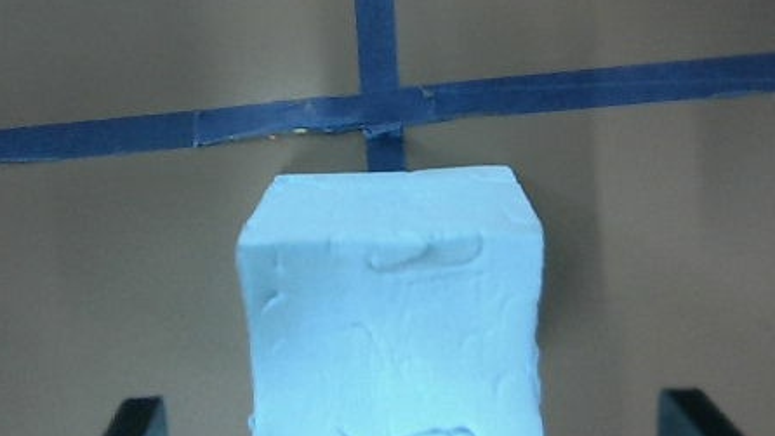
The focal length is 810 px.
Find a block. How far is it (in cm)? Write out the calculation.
Position in the image: (391, 284)
Opposite edges: (251, 347), (534, 341)
Apparent span = √((534 - 251)² + (347 - 341)²) = 283 px
Physical span ≈ 5.5 cm
Distance = focal length × physical span / apparent span = 810 × 5.5 / 283 = 15.7 cm
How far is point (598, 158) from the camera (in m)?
0.207
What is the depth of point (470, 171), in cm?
20.5
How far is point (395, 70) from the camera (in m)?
0.208
